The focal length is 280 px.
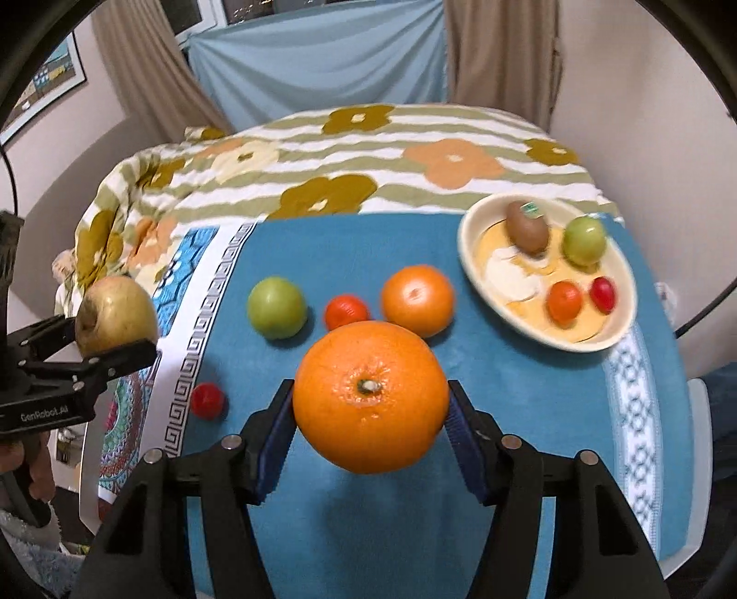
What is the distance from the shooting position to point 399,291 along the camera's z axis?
0.21m

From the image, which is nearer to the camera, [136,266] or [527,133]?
[136,266]

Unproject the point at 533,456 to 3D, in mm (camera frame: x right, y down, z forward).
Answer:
(46, 40, 63)

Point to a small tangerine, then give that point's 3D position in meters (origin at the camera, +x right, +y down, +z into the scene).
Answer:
(346, 311), at (-0.018, -0.003, 0.216)

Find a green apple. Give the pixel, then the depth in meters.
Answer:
(276,307), 0.212 meters

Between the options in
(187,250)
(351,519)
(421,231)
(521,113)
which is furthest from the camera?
(521,113)

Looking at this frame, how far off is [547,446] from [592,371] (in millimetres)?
85

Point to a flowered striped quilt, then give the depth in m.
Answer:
[368,152], 0.742 m

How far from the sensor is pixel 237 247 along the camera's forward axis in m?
0.32

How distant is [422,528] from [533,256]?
0.891 ft

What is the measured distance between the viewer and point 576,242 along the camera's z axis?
0.23 m

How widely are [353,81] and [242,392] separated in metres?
1.50

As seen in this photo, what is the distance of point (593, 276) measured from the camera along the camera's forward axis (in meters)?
0.24

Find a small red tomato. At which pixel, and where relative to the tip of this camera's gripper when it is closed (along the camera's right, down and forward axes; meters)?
(208, 400), offset (-0.132, 0.033, 0.066)

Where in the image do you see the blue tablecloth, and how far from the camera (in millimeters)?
[529, 392], 196 millimeters

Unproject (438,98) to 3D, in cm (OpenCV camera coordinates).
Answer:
(36.1, -113.6, 113.0)

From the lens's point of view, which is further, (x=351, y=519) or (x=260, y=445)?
(x=351, y=519)

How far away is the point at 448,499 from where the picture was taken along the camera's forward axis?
163 millimetres

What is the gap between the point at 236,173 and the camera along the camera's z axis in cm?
79.0

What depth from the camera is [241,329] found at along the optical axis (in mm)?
256

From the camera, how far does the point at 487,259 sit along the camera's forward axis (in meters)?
0.26

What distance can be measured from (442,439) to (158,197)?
112.9 cm

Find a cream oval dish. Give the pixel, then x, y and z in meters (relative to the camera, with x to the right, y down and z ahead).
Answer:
(469, 249), at (0.091, -0.060, 0.241)
